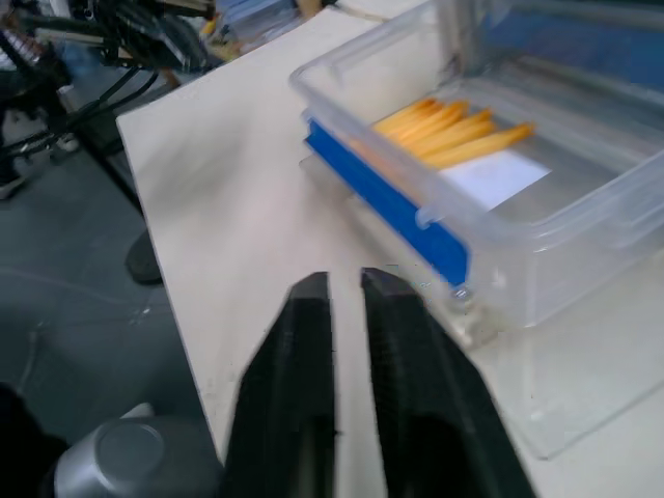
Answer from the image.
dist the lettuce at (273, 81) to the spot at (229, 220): no lettuce in view
